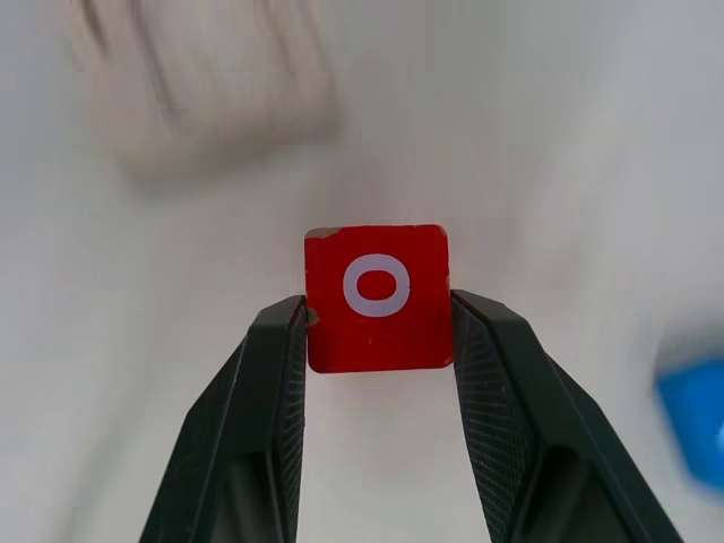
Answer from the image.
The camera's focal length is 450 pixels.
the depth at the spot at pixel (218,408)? Looking through the camera, the spot at pixel (218,408) is about 6.5 cm away.
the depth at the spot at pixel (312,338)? Looking through the camera, the spot at pixel (312,338) is about 9.7 cm away.
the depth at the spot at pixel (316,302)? Looking through the camera, the spot at pixel (316,302) is about 9.8 cm away.
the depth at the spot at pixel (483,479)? Looking through the camera, the spot at pixel (483,479) is about 7.6 cm away.
